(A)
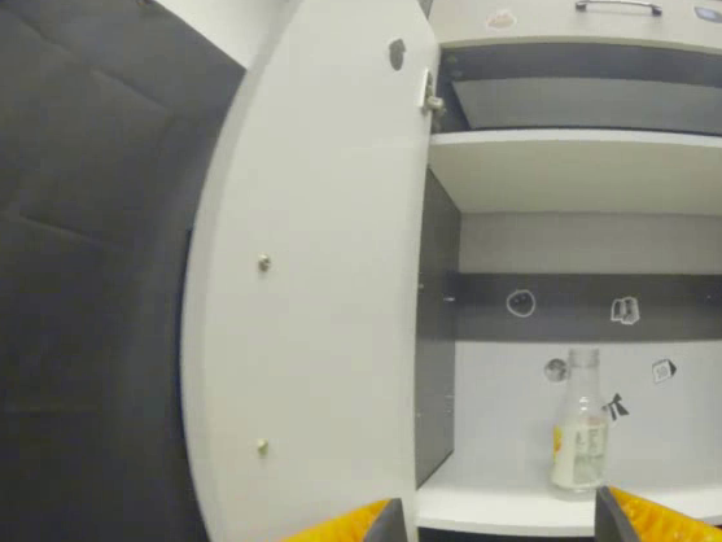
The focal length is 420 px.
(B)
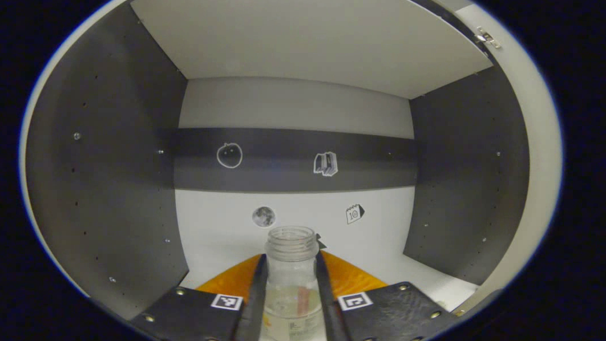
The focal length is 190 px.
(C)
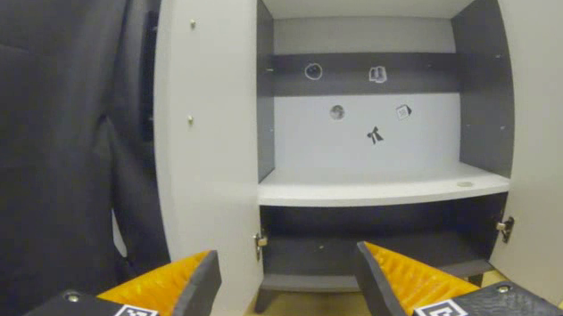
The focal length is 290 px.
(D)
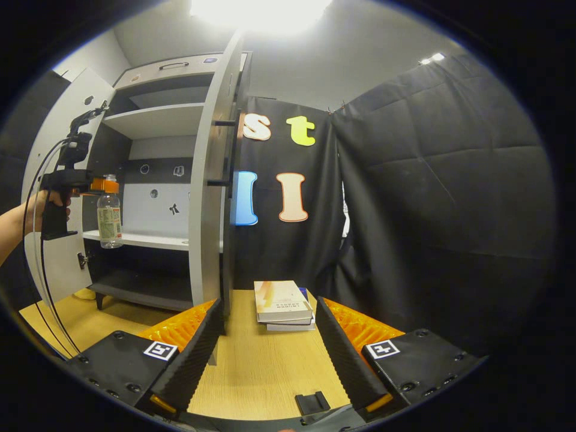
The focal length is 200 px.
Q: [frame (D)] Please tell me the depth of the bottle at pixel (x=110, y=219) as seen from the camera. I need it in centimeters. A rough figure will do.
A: 30
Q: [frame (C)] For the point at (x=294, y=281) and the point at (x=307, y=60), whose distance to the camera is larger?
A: point at (x=307, y=60)
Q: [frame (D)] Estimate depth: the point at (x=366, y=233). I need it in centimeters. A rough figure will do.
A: 89
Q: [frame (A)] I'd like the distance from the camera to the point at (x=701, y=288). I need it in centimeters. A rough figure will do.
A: 50
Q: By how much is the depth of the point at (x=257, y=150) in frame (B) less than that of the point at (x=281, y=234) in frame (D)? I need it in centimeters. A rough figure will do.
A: 70
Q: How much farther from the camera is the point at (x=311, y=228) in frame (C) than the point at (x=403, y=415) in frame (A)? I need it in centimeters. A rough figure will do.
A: 41
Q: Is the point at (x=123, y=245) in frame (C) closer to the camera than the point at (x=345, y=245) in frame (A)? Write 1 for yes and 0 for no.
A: 0
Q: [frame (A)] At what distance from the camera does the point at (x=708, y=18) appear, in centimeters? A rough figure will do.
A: 30
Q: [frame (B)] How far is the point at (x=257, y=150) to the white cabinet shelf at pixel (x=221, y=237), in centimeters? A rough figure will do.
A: 19
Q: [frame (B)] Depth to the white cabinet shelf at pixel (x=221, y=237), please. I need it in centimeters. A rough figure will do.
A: 29
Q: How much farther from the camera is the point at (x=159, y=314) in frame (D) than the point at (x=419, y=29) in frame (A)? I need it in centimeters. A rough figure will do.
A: 10
